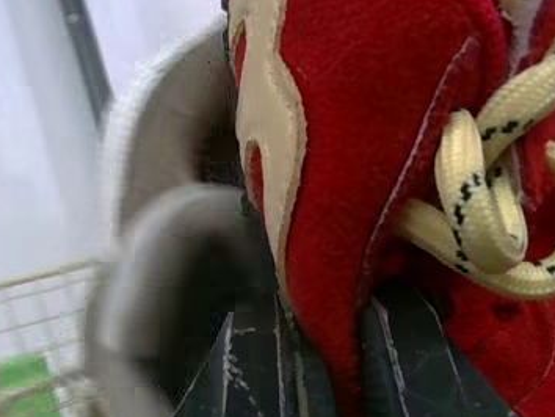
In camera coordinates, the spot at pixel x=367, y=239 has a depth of 7 cm.
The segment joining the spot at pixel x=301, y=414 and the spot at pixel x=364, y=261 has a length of 2 cm.
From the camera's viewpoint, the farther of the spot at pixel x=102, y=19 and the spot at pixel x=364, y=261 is the spot at pixel x=102, y=19.
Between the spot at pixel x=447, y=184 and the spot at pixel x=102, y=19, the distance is 81 cm.
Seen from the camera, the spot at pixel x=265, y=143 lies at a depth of 8 cm.
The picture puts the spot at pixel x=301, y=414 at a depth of 6 cm.
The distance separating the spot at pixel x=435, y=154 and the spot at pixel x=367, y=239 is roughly 1 cm.
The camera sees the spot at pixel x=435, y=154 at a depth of 7 cm.
